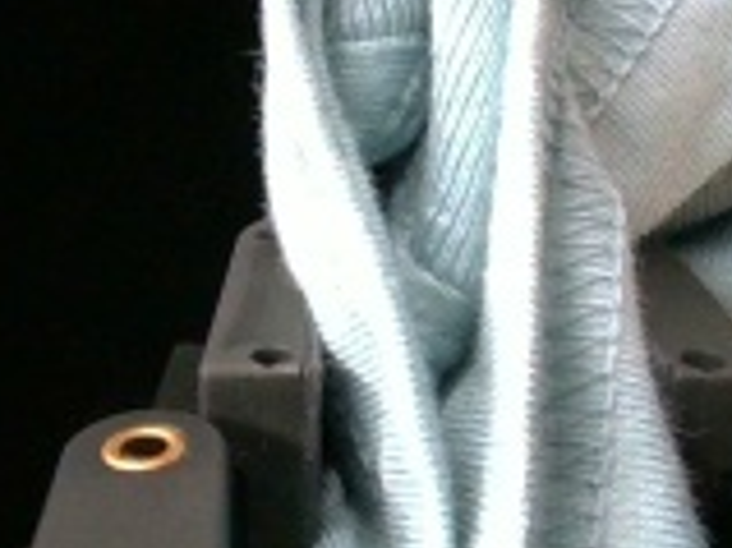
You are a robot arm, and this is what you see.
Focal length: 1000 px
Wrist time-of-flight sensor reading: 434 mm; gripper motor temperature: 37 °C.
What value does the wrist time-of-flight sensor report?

The wrist time-of-flight sensor reports 434 mm.

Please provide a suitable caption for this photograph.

Folds of pale blue fabric hang between dark grey gripper parts against a black background.

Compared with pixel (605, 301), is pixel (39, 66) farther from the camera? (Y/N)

Y

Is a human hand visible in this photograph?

No, there is no human hand visible in the photograph.

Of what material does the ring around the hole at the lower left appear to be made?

The ring appears to be made of a brass-coloured metal.

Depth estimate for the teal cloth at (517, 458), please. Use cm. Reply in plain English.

Around 7.2 cm.

